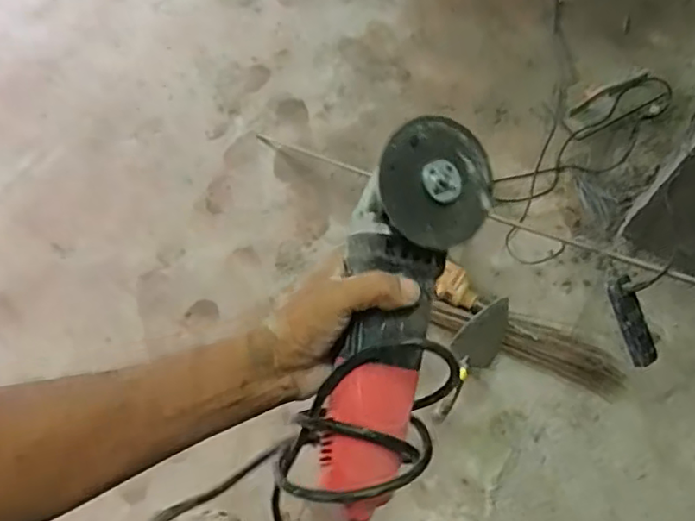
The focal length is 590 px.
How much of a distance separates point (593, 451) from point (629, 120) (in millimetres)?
1043

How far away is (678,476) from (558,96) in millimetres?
1144

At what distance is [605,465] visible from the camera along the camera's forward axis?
1364 mm

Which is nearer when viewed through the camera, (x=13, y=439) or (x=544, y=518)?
(x=13, y=439)

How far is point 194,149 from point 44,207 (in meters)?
0.455

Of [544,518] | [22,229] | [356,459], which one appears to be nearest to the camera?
[356,459]

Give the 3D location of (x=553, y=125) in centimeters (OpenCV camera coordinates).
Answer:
(63.8, -41.8, 181.3)

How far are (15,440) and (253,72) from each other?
1739 millimetres

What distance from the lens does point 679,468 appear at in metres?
1.355

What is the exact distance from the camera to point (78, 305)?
156.9cm

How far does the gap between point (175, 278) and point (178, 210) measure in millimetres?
222

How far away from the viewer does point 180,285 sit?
1.603 meters

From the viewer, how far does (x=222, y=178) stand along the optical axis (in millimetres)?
1739

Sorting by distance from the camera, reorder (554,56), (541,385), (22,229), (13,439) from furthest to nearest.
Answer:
1. (554,56)
2. (22,229)
3. (541,385)
4. (13,439)

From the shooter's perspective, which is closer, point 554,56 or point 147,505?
point 147,505

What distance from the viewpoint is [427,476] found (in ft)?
4.415

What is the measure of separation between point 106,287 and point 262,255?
423 millimetres

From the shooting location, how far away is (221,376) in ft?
1.302

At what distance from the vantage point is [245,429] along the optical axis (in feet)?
4.544

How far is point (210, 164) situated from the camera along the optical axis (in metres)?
1.760

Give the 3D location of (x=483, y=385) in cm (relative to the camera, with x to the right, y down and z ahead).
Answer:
(33.5, 30.6, 143.9)

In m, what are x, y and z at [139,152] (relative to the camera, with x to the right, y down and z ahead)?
(-0.625, -0.326, 1.771)
